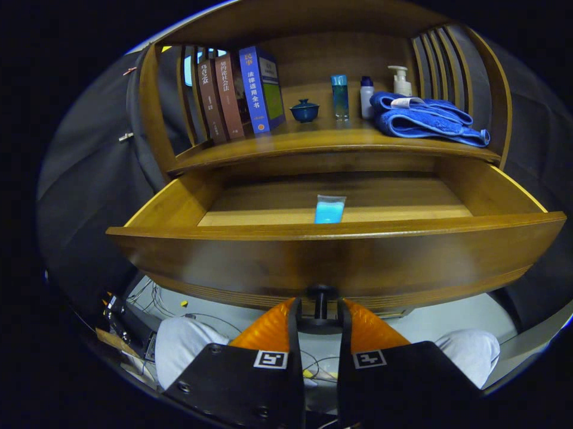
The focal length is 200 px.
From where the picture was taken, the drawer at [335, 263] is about 11.5 centimetres away.
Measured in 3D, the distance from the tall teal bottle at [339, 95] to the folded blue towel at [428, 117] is 24.2 centimetres.
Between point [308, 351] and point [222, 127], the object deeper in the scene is point [308, 351].
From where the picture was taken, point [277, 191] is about 38.0 centimetres away.
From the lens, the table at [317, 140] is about 24.8 centimetres away.
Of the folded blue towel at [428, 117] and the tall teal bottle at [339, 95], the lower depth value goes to the folded blue towel.
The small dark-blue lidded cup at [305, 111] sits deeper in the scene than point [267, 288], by 23.3 centimetres.
